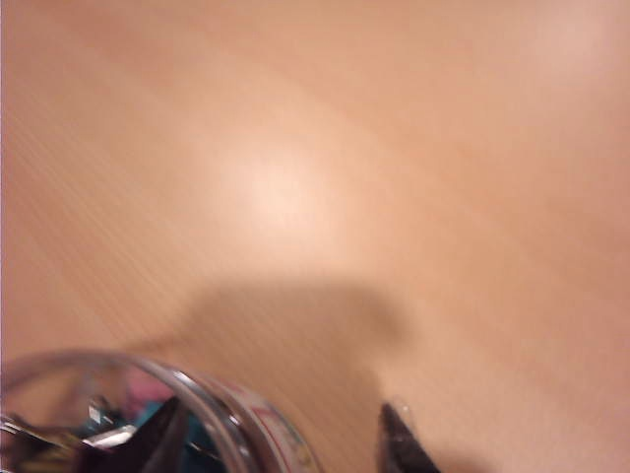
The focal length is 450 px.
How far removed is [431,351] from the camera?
15.0cm

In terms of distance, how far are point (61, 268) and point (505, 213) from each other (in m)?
0.185

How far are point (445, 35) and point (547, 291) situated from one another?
127 mm

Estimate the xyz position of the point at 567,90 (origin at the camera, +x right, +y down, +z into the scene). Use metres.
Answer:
(0.100, -0.059, 0.183)

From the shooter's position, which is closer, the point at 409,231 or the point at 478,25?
the point at 409,231

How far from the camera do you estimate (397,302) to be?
15.9cm

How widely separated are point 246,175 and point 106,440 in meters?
0.114

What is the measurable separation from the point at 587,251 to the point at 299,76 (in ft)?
0.475

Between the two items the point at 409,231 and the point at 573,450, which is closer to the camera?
the point at 573,450

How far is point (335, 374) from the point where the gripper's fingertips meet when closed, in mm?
60

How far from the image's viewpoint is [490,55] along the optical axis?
0.199 meters

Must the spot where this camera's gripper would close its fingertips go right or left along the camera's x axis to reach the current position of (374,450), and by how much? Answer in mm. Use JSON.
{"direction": "right", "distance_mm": 26}

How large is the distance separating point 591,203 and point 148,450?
159 mm

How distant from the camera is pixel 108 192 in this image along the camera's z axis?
209 mm

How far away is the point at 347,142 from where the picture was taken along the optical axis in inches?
7.64

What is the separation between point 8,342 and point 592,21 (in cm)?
28.4

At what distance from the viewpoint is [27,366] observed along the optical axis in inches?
7.03

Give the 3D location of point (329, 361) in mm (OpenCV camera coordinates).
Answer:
(3, 44, 155)

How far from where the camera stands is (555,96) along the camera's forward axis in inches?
7.20

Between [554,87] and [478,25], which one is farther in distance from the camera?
[478,25]

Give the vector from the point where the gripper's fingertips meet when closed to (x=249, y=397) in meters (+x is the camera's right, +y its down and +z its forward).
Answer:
(-0.015, 0.017, 0.053)

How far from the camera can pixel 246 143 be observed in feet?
0.674

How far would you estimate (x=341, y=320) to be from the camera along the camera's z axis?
0.160 meters

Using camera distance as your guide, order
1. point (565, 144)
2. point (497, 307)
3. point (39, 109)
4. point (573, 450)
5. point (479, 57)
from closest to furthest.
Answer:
1. point (573, 450)
2. point (497, 307)
3. point (565, 144)
4. point (479, 57)
5. point (39, 109)

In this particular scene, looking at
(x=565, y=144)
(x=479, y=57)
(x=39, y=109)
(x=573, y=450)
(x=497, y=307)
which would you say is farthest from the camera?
(x=39, y=109)

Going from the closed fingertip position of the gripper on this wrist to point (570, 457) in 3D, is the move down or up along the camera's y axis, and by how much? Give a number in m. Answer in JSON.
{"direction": "down", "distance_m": 0.027}

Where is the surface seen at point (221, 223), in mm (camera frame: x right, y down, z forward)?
(-42, -5, 189)
